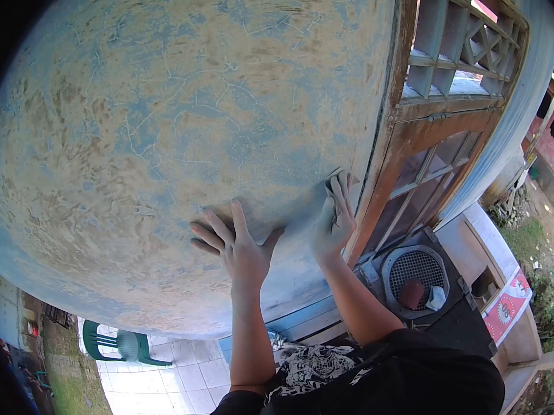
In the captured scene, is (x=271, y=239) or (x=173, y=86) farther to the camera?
(x=271, y=239)

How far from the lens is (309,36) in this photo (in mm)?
154

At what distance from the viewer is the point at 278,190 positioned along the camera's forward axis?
1.080ft

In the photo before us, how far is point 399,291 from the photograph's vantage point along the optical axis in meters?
0.722

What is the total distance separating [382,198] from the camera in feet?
1.631

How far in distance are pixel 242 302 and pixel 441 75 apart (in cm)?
57.3

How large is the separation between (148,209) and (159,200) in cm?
2.6

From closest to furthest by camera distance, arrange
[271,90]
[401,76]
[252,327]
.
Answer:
[271,90]
[401,76]
[252,327]

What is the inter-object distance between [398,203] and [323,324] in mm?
1112

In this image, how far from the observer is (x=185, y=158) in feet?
0.728

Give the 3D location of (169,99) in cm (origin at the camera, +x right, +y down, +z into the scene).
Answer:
(-10.3, -10.1, 16.3)

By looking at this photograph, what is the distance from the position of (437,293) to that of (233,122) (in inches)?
36.80

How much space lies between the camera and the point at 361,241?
2.258ft

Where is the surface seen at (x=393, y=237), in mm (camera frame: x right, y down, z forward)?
(783, 200, 1267)

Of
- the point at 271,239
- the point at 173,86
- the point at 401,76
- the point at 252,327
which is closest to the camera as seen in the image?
the point at 173,86

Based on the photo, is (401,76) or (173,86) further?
(401,76)

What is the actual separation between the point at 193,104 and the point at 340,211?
0.880 feet

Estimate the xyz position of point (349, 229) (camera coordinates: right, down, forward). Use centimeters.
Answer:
(12.2, 3.8, 34.4)

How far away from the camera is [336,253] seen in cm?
36.0

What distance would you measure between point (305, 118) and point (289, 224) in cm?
22.9

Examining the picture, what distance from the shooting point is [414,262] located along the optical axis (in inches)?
30.24

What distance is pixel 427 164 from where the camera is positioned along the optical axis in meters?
0.447

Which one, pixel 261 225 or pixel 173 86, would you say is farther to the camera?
pixel 261 225
